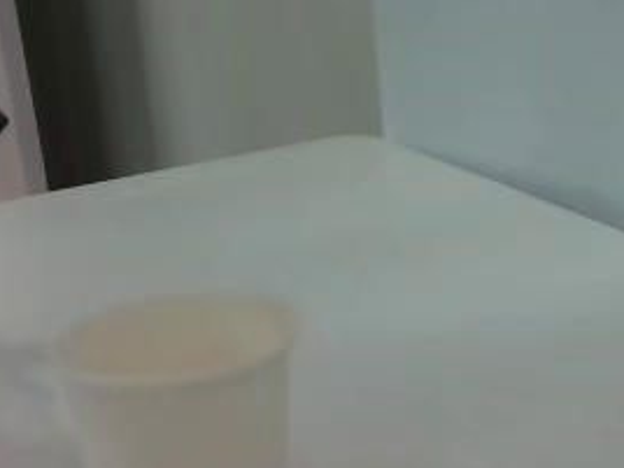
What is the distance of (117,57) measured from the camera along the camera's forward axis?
5.579ft

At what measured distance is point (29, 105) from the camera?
166.6cm

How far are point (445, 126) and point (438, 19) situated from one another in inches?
2.64

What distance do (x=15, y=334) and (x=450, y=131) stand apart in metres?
0.302

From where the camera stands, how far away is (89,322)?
1.522 feet

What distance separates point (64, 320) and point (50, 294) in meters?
0.037

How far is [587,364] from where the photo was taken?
1.909 feet

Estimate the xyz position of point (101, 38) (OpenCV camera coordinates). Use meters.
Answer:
(-0.256, -0.239, 1.730)

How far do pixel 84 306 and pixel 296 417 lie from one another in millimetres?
182

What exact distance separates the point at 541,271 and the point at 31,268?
275mm

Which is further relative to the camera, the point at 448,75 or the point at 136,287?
the point at 448,75

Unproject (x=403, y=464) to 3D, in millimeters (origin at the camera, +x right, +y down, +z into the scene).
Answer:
(34, 84, 521)

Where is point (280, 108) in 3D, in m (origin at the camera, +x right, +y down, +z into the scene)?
(-0.031, -0.123, 1.375)

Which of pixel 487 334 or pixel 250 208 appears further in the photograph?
pixel 250 208

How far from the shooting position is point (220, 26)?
56.92 inches

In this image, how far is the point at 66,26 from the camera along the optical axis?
5.952ft

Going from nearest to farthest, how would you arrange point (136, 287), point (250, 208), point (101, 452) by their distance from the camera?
point (101, 452), point (136, 287), point (250, 208)

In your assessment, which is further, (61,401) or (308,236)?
(308,236)

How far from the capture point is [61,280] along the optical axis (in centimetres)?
74.6

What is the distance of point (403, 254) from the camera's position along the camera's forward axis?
729 millimetres

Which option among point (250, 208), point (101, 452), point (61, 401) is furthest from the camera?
point (250, 208)

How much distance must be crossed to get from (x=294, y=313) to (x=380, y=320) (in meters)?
0.045

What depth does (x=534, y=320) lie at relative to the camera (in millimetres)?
629
